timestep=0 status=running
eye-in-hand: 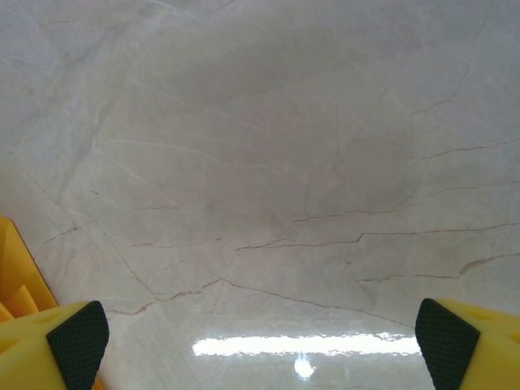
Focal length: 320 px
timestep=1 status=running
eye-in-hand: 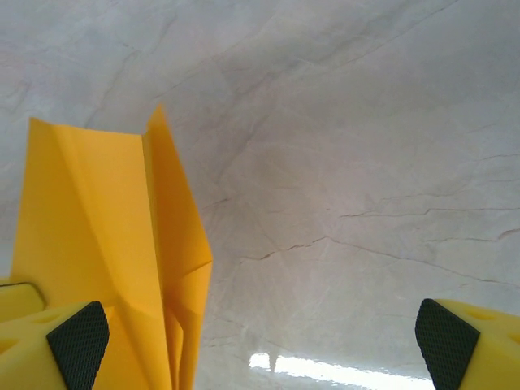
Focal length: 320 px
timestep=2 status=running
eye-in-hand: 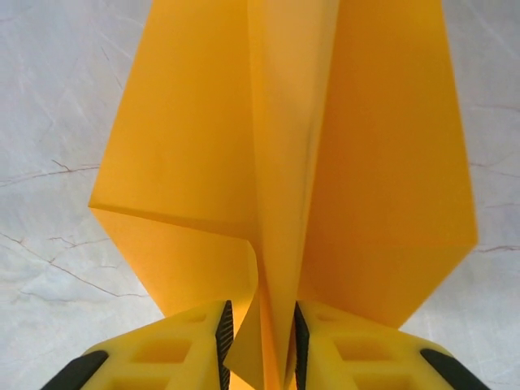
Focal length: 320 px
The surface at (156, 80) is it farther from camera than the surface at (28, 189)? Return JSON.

{"result": false}

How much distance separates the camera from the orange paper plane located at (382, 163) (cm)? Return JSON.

{"result_cm": 9.4}

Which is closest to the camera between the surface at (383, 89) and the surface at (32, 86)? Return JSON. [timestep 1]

{"result": "surface at (383, 89)"}

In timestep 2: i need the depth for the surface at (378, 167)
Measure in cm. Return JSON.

{"result_cm": 9.4}

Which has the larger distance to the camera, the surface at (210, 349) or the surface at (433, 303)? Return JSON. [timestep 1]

{"result": "surface at (210, 349)"}

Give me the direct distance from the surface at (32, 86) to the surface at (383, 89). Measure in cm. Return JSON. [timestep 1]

{"result_cm": 43.5}

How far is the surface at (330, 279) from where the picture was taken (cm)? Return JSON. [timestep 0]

{"result_cm": 12.3}

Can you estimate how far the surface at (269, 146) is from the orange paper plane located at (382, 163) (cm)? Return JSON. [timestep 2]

{"result_cm": 3.4}

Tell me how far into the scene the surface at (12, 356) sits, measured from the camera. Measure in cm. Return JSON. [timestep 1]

{"result_cm": 6.2}

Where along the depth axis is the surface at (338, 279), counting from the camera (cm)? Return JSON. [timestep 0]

{"result_cm": 12.2}

